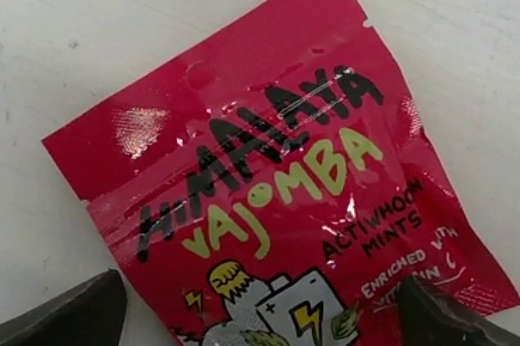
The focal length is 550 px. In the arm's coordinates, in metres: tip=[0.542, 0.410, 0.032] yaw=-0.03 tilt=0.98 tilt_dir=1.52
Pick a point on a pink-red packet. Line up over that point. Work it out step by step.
Pink-red packet: at (263, 184)
Where the gripper would land: (261, 289)
Error right in the picture ≈ 0.000 m
Error up in the picture ≈ 0.026 m
Picture right, in the arm's axes = (cos(yaw), sin(yaw)) = (cos(-0.03), sin(-0.03)) = (1.000, -0.030)
Picture up, in the arm's axes = (-sin(yaw), cos(yaw)) = (0.030, 1.000)
Move = error right × picture right + error up × picture up = 0.000 × (1.000, -0.030) + 0.026 × (0.030, 1.000) = (0.001, 0.026) m
Target = tip + move = (0.542, 0.410) + (0.001, 0.026) = (0.543, 0.436) m
Length of the move = √(0.001² + 0.026²) = 0.026 m
Lined up already (within 0.02 m)? 0.026 ≥ 0.02, so no
